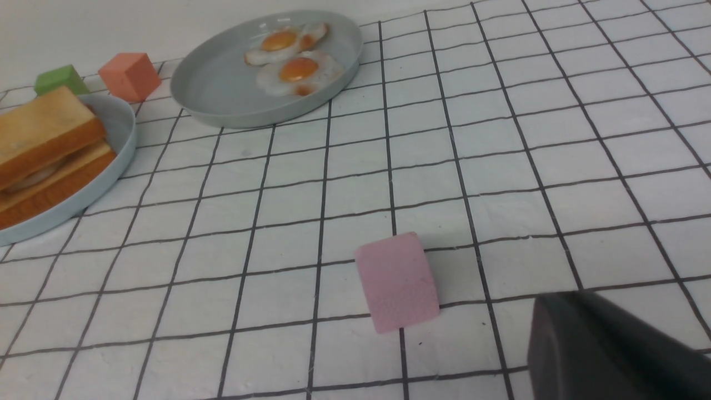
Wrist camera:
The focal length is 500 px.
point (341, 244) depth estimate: 323 millimetres
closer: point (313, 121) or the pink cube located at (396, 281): The pink cube located at (396, 281)
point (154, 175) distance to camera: 420 millimetres
